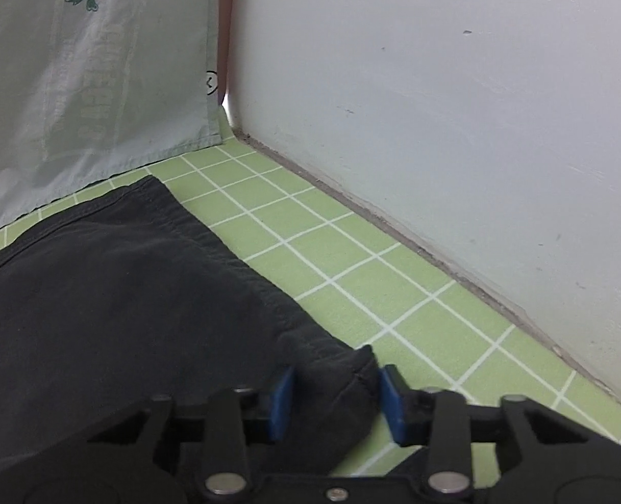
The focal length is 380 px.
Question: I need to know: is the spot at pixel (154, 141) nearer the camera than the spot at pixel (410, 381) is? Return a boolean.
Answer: False

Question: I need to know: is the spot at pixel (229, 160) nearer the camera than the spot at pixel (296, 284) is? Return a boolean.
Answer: False

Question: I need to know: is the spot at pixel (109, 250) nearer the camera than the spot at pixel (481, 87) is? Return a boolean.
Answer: False

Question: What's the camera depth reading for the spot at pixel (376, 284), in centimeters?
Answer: 24.3

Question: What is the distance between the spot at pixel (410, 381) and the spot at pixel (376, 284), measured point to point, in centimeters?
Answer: 7.3

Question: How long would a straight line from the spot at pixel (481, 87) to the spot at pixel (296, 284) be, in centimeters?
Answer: 15.8

